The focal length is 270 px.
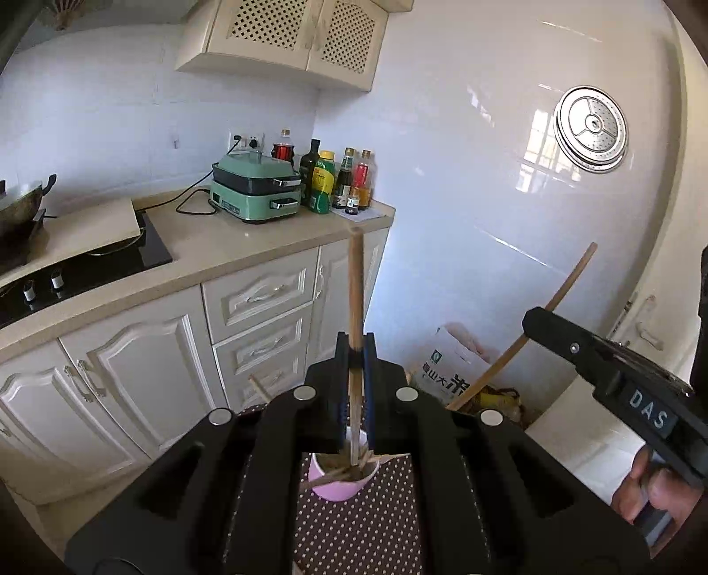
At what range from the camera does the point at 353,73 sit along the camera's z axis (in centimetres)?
88.6

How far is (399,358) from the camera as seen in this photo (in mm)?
1322

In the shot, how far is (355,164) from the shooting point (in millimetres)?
1061

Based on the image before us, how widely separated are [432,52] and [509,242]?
801 millimetres

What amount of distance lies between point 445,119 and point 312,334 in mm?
986

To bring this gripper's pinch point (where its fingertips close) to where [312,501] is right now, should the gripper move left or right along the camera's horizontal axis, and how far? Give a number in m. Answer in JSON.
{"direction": "left", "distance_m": 0.060}

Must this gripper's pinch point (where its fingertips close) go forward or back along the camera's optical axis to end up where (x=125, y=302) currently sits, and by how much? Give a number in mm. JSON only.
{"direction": "forward", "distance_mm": 285}

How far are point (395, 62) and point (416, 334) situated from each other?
1.22m

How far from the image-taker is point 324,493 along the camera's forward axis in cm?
27.2

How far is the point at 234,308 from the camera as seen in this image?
2.279ft

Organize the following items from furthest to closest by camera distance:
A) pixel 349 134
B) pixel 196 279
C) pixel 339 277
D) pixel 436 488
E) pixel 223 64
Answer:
1. pixel 349 134
2. pixel 339 277
3. pixel 223 64
4. pixel 196 279
5. pixel 436 488

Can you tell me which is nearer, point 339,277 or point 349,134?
point 339,277

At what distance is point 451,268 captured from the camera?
1.03 m

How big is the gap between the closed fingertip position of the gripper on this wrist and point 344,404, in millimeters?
53

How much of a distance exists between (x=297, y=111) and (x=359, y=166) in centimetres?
46.6

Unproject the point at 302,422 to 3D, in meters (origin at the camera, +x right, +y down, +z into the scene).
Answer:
(-0.016, 0.044, 0.071)

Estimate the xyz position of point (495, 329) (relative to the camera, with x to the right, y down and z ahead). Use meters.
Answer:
(0.552, 0.217, 0.963)

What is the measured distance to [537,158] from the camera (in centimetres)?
70.2

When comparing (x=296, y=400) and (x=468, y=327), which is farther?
(x=468, y=327)

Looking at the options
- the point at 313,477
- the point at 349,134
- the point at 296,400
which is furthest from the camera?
the point at 349,134

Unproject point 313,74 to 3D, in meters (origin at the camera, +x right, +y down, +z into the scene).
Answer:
(-0.155, -0.724, 0.787)

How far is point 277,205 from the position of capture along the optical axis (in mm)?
781

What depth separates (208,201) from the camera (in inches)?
35.91

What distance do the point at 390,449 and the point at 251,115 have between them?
1.25m

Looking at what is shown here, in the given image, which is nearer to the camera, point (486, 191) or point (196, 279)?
point (196, 279)

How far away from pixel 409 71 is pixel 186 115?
0.90m

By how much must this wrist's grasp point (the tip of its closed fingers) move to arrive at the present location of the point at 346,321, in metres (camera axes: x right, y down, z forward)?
(-0.043, 0.189, 1.143)
